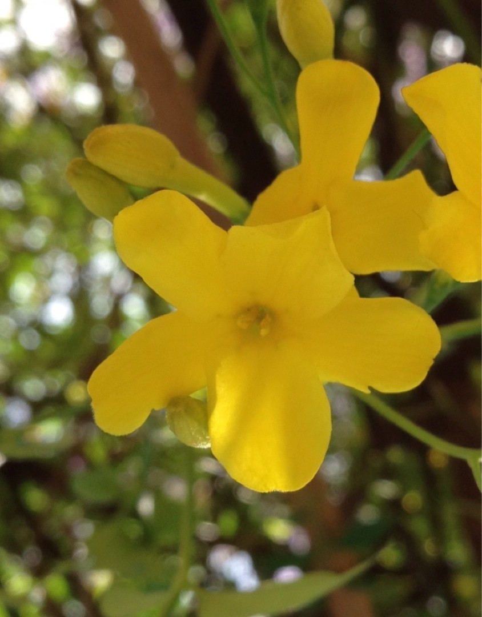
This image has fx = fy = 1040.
I need the actual distance from the flower center located at x=255, y=320 to the yellow bud located at x=158, y=166, not the on-screen one. (in millimeters) Just the number.
25
What's the distance from my viewpoint to the point at x=341, y=218? (in millimeters) Just the number.
113
Looking at this photo, what's the depth of the yellow bud located at x=158, y=166? (in millimeters) Just the number.
126
Estimate the camera's range to the flower center located at x=255, y=320. (in millimeters) Just the number.
115
